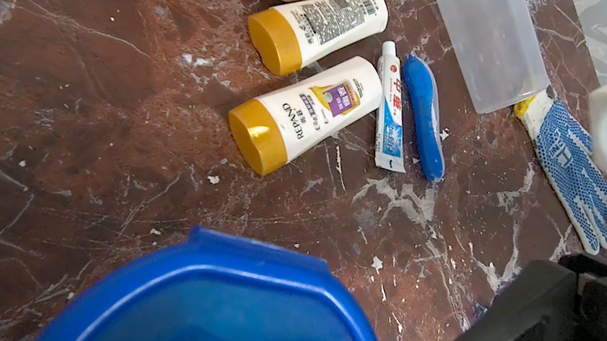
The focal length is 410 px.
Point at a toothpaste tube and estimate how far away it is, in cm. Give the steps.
Location: (390, 107)
Endpoints: (389, 41), (389, 170)
Span in the image = 170 - 41 = 129 px
Physical span ≈ 10.7 cm
Distance from the camera = focal length * physical span / span in the image = 410 * 10.7 / 129 = 34.0 cm
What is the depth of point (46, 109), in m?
0.202
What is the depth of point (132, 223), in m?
0.212
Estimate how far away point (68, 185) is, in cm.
19.9
